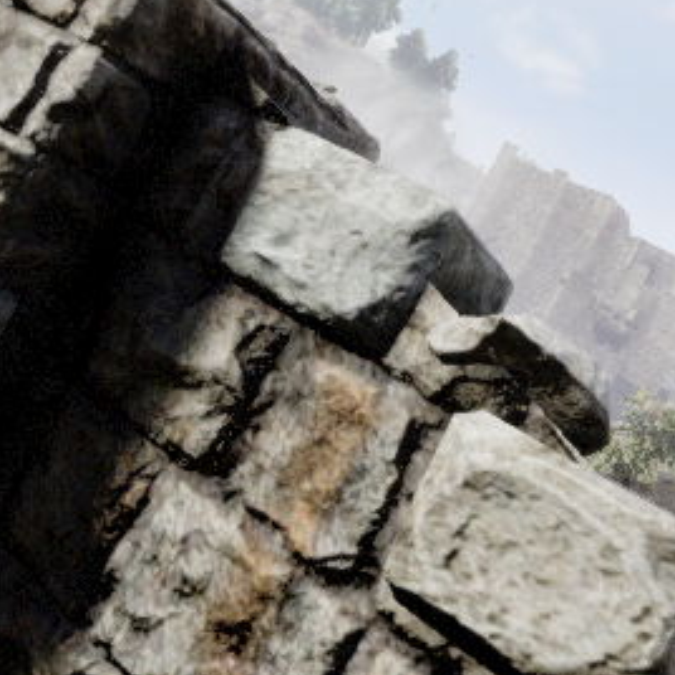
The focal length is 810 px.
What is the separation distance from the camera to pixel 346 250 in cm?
214

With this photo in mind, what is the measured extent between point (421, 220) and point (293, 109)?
109 cm

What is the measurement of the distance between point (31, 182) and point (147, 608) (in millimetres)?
1139

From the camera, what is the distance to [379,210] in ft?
6.91

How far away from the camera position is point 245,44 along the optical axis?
8.34ft

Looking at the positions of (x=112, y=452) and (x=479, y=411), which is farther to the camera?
(x=112, y=452)

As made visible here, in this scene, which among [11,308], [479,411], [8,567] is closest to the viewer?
[479,411]

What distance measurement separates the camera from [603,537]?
69.9 inches

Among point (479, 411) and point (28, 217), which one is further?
point (28, 217)

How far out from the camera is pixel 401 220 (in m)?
2.08

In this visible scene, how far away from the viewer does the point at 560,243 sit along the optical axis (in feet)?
219

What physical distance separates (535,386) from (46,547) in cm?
141

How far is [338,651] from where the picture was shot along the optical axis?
2.04 m

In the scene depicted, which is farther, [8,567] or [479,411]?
[8,567]

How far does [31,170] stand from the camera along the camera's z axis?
2.19 metres

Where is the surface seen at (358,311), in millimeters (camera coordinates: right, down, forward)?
(61, -80, 2102)

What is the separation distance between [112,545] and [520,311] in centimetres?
6715

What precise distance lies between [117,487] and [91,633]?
35 centimetres

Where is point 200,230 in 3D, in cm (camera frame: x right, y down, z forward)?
(-40, -33, 240)

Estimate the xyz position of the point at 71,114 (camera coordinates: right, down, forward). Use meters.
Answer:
(-0.72, -0.62, 2.18)

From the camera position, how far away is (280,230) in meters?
2.23

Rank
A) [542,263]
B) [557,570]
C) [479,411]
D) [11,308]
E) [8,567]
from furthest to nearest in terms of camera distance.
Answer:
[542,263], [8,567], [11,308], [479,411], [557,570]

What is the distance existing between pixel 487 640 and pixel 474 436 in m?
0.41
